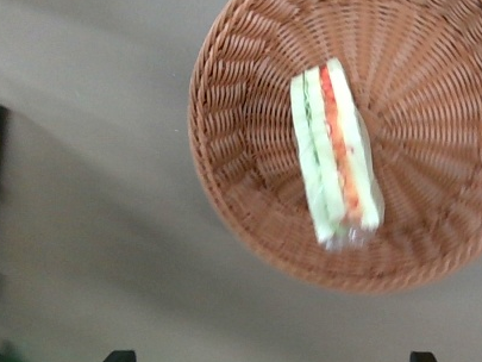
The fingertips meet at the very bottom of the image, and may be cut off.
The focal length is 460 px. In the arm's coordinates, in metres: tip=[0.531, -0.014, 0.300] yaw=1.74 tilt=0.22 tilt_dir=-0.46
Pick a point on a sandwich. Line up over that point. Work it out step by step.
Sandwich: at (337, 155)
Where the gripper would land: (327, 193)
Gap right in the picture: about 0.006 m
Gap up in the picture: about 0.024 m
Picture right, in the arm's axes = (cos(yaw), sin(yaw)) = (cos(1.74), sin(1.74)) = (-0.168, 0.986)
Picture up, in the arm's axes = (-sin(yaw), cos(yaw)) = (-0.986, -0.168)
Move = gap right * picture right + gap up * picture up = 0.006 * (-0.168, 0.986) + 0.024 * (-0.986, -0.168) = (-0.025, 0.002) m
Target = tip + move = (0.531, -0.014) + (-0.025, 0.002) = (0.506, -0.012) m
Distance to move = sqrt((-0.025)^2 + 0.002^2) = 0.025 m
Lined up before the move (within 0.02 m)? 0.025 >= 0.02, so no
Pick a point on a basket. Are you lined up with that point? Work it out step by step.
Basket: at (451, 74)
Where the gripper would land: (327, 193)
Gap right in the picture: about 0.097 m
Gap up in the picture: about 0.079 m
Picture right, in the arm's axes = (cos(yaw), sin(yaw)) = (cos(1.74), sin(1.74)) = (-0.168, 0.986)
Picture up, in the arm's axes = (-sin(yaw), cos(yaw)) = (-0.986, -0.168)
Move = gap right * picture right + gap up * picture up = 0.097 * (-0.168, 0.986) + 0.079 * (-0.986, -0.168) = (-0.094, 0.082) m
Target = tip + move = (0.531, -0.014) + (-0.094, 0.082) = (0.437, 0.068) m
Distance to move = sqrt((-0.094)^2 + 0.082^2) = 0.125 m
Lined up (within 0.02 m)? 0.125 >= 0.02, so no
